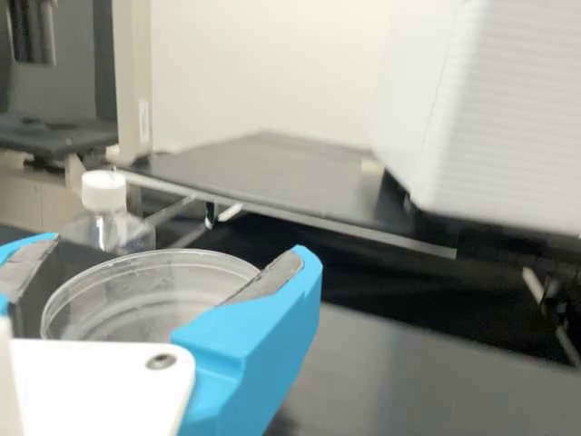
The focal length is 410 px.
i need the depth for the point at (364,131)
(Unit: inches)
44.0 inches.
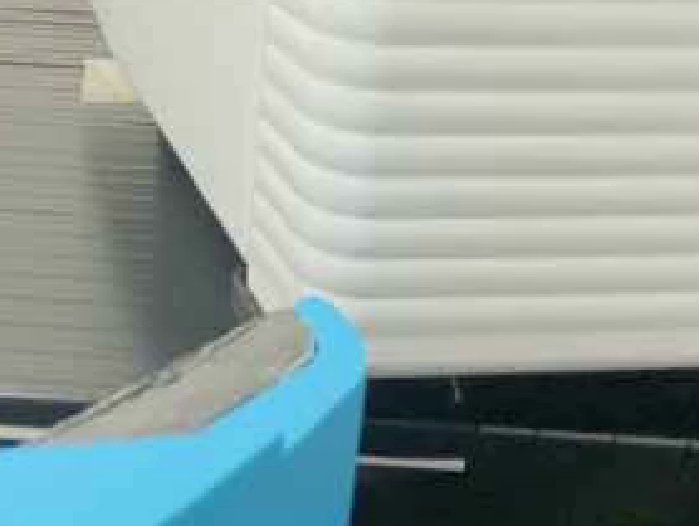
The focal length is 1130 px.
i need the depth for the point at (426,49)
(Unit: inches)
7.4 inches.
